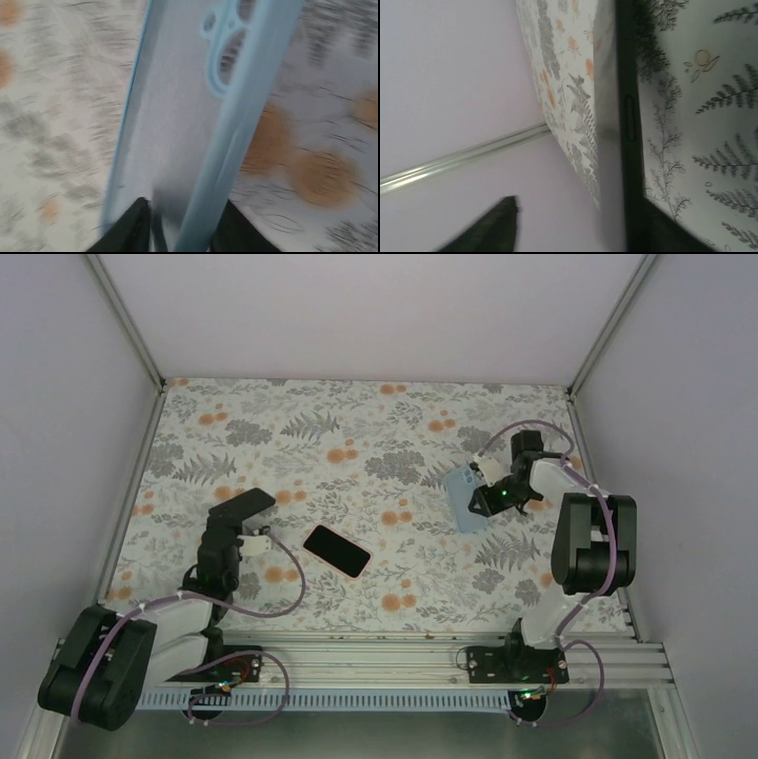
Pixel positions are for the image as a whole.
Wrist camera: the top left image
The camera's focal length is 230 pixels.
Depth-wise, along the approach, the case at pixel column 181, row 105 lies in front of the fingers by 3.9 cm.
